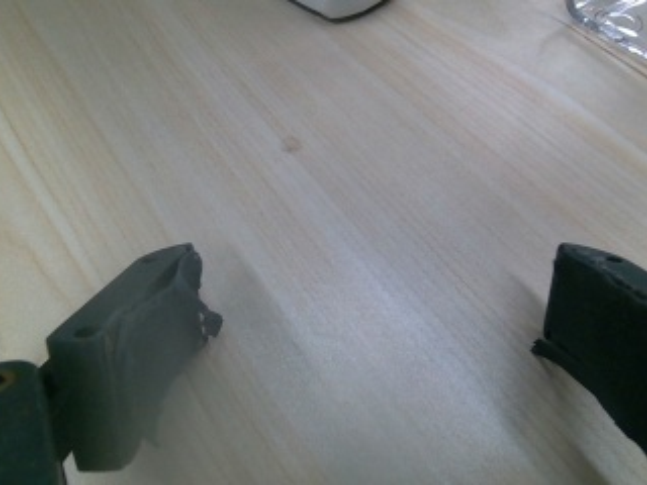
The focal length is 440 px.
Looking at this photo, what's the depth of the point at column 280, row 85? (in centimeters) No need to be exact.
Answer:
Roughly 14 centimeters.
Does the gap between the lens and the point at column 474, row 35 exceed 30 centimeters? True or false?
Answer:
False.
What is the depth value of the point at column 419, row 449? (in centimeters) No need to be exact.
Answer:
Roughly 9 centimeters.
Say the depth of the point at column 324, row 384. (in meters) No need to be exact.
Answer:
Roughly 0.10 meters.
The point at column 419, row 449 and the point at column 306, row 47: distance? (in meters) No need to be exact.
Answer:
Roughly 0.13 meters.
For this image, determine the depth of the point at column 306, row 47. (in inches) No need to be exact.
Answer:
Roughly 6 inches.
